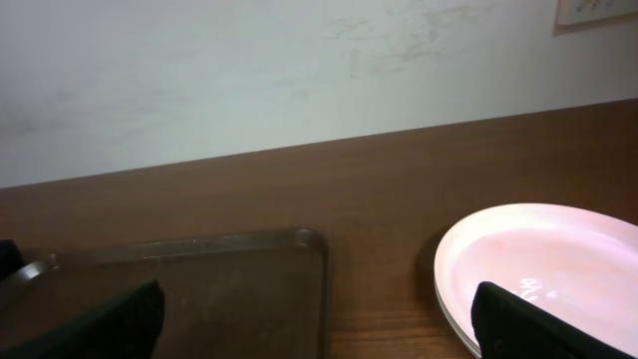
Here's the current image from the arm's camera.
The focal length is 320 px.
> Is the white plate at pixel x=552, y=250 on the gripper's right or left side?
Right
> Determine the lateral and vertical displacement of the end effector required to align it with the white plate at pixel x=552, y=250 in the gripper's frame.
Right: 21.8 cm / down: 11.3 cm
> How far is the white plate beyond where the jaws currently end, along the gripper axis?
~17.2 cm
